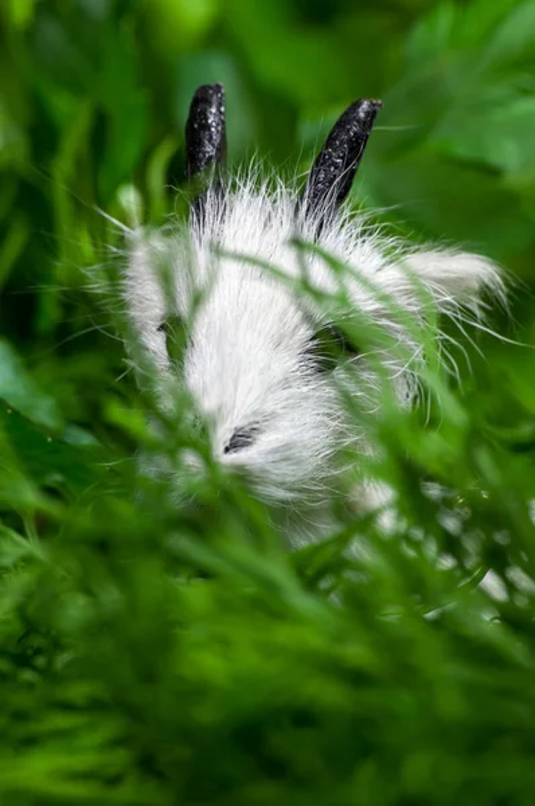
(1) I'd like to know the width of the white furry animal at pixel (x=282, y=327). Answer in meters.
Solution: 0.048 metres
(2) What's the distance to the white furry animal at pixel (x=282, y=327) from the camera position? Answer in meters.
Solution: 0.189 metres
